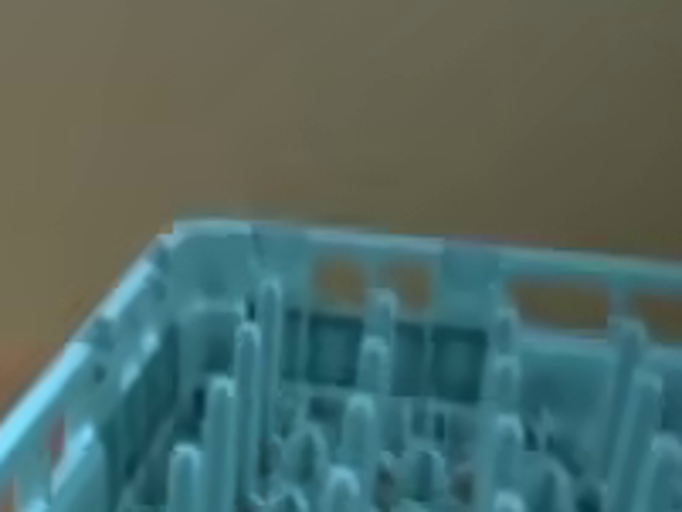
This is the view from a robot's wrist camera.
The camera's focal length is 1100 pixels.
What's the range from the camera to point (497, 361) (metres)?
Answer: 0.542 m
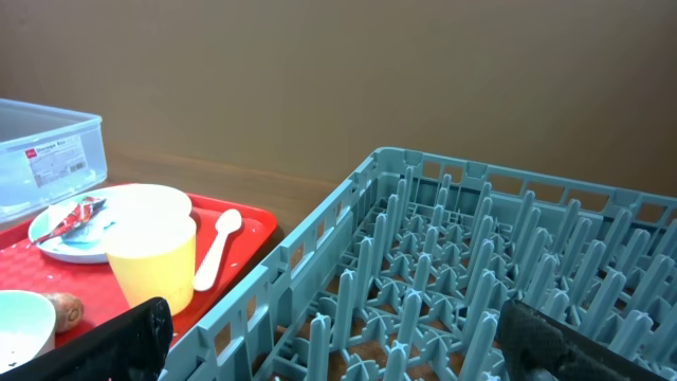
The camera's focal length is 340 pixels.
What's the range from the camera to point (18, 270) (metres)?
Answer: 0.371 m
